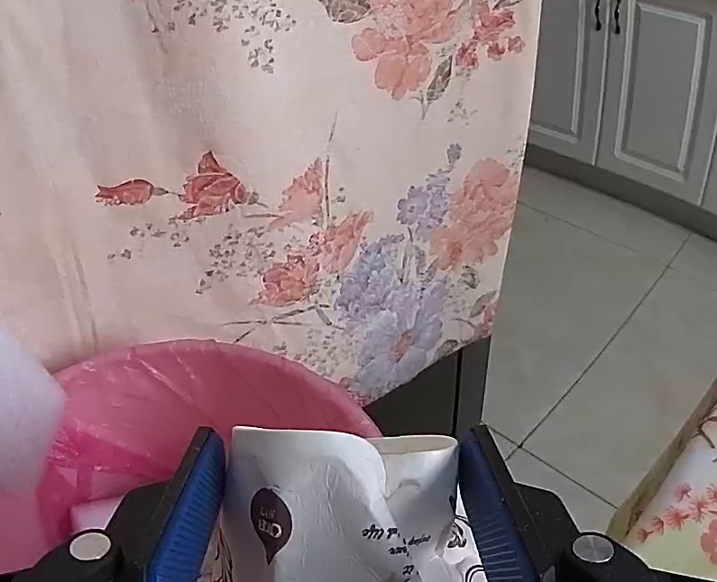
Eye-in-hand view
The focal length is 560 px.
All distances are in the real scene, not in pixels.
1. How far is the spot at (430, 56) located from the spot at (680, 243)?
Going straight from the spot at (430, 56) to the spot at (680, 243) covers 55.1 inches.
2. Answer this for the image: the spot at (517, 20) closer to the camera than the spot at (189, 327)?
nope
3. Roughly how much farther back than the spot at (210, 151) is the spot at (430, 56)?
Along the optical axis, the spot at (430, 56) is offset behind the spot at (210, 151) by 3.9 inches.
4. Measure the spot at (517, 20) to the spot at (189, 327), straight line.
The spot at (517, 20) and the spot at (189, 327) sit about 15.7 inches from each other.
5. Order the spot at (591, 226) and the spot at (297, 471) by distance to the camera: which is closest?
In the comparison between the spot at (591, 226) and the spot at (297, 471), the closer to the camera is the spot at (297, 471).
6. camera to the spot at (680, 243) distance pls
The depth of the spot at (680, 243) is 58.2 inches.
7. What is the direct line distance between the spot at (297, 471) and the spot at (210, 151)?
The real-world distance between the spot at (297, 471) and the spot at (210, 151) is approximately 10.2 inches.
